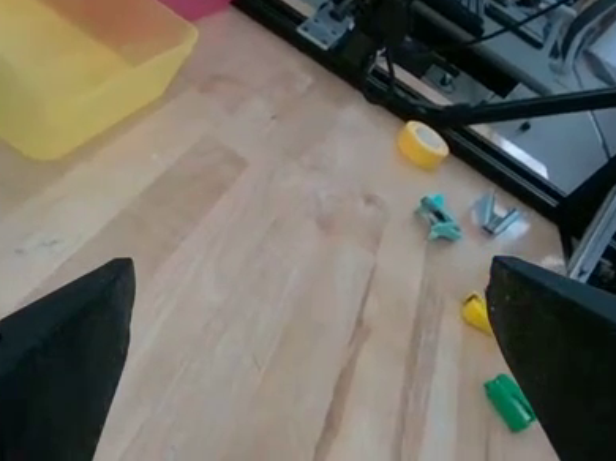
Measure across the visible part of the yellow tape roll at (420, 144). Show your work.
Physical span ≈ 6.0 cm
Opposite edges: (404, 128), (440, 163)
Span in the image = √((440 - 404)² + (163 - 128)²) = 50 px
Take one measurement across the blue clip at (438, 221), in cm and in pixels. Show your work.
Physical span ≈ 4.7 cm
Opposite edges: (425, 196), (447, 238)
Span in the image = √((447 - 425)² + (238 - 196)²) = 47 px
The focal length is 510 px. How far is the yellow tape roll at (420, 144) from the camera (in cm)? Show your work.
Depth = focal length · physical span / span in the image = 510 · 6.0 / 50 = 61.2 cm
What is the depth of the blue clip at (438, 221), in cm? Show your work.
Depth = focal length · physical span / span in the image = 510 · 4.7 / 47 = 51.0 cm
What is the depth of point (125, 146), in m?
0.403
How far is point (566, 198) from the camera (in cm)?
68.2
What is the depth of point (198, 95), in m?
0.503
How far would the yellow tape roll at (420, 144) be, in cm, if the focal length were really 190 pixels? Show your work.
Depth = focal length · physical span / span in the image = 190 · 6.0 / 50 = 22.8 cm
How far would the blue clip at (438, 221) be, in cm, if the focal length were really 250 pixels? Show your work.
Depth = focal length · physical span / span in the image = 250 · 4.7 / 47 = 25.0 cm
